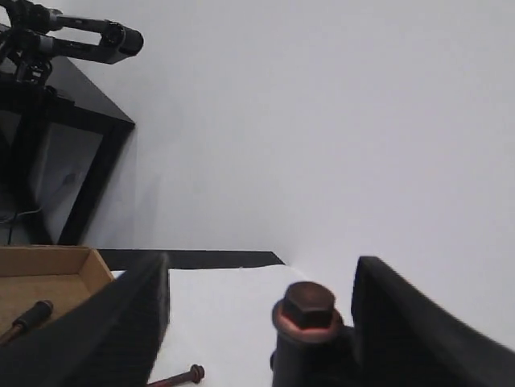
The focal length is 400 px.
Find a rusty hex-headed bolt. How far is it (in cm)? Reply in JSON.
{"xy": [308, 302], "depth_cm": 11.2}
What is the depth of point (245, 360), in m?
0.54
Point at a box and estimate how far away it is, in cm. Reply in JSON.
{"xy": [63, 276], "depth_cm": 51.6}
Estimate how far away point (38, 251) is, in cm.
48.5
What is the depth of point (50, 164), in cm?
179.3
